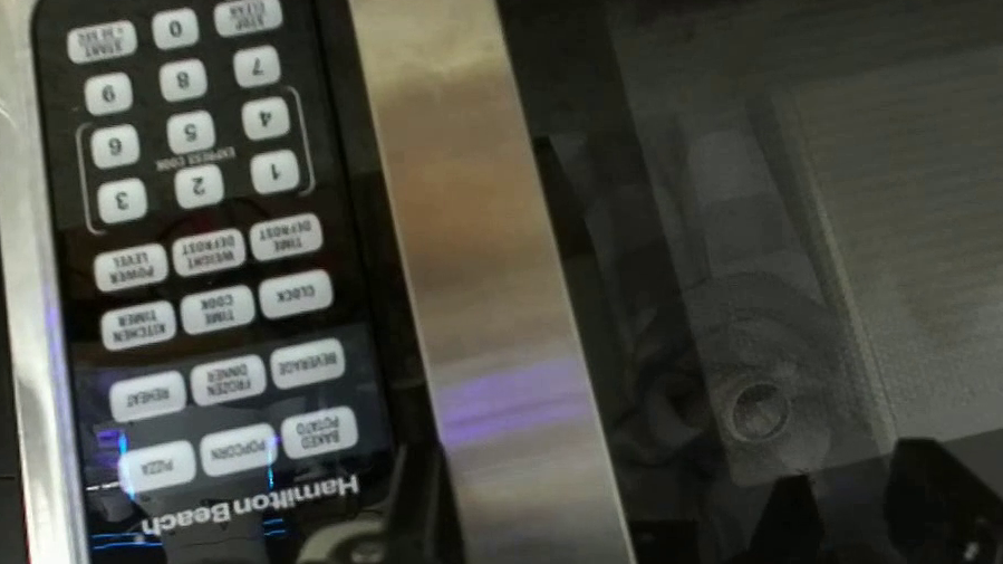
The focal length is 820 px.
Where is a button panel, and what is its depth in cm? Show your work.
Location: (201, 244)
Opposite edges: (62, 279), (361, 248)
Span in the image = sqrt((361 - 62)^2 + (279 - 248)^2) = 301 px
Real span: about 7.3 cm
Depth = focal length * real span / span in the image = 820 * 7.3 / 301 = 19.9 cm
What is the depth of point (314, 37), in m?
0.212
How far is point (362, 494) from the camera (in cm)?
18.7
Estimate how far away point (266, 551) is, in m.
0.184
